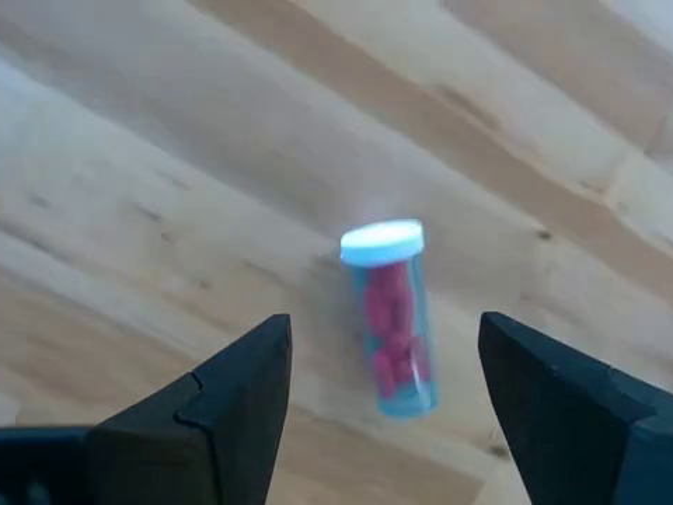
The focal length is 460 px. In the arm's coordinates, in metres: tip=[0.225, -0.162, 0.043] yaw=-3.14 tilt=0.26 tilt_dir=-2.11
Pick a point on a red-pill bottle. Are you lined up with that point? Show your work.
Red-pill bottle: pixel (383, 246)
Where the gripper would land: (365, 293)
Error right in the image ≈ 0.005 m
Error up in the image ≈ 0.016 m
Image right, in the arm's axes = (cos(yaw), sin(yaw)) = (cos(-3.14), sin(-3.14)) = (-1.000, -0.002)
Image up, in the arm's axes = (-sin(yaw), cos(yaw)) = (0.002, -1.000)
Move = error right * image right + error up * image up = 0.005 * (-1.000, -0.002) + 0.016 * (0.002, -1.000) = (-0.005, -0.016) m
New position = tip + move = (0.225, -0.162) + (-0.005, -0.016) = (0.220, -0.178) m
Length of the move = sqrt((-0.005)^2 + (-0.016)^2) = 0.017 m
Lined up (within 0.02 m)? 0.017 < 0.02, so yes
